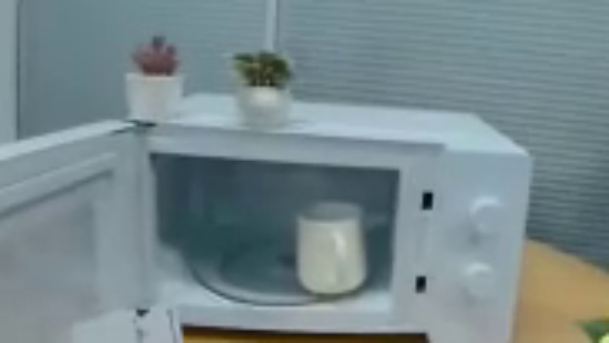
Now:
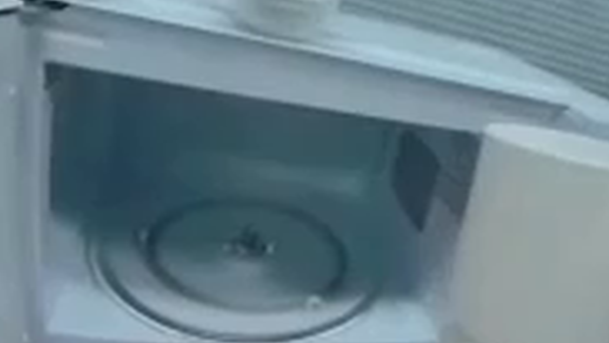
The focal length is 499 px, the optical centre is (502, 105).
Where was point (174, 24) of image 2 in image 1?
[207, 127]
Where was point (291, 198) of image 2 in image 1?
hidden
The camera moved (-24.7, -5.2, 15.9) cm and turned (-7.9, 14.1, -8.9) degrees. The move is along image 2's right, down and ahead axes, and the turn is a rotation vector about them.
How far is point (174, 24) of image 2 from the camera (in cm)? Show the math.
In image 1: (207, 127)
Lens distortion: too large to triangulate
Depth by eye ≈ 23.2 cm
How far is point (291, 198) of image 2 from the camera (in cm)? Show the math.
In image 1: hidden, so can't triangulate
Depth by eye ≈ 51.7 cm
